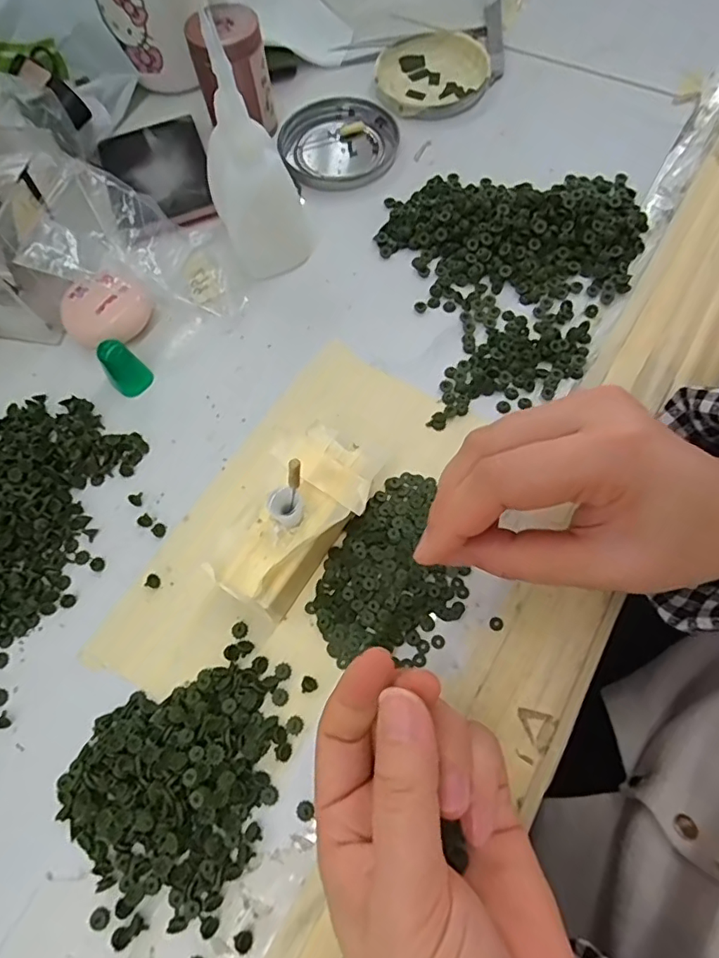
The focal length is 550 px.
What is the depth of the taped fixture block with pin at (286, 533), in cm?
24.8
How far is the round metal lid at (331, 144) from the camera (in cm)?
37.2
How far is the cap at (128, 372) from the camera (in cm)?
29.4
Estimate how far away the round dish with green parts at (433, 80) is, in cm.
38.5
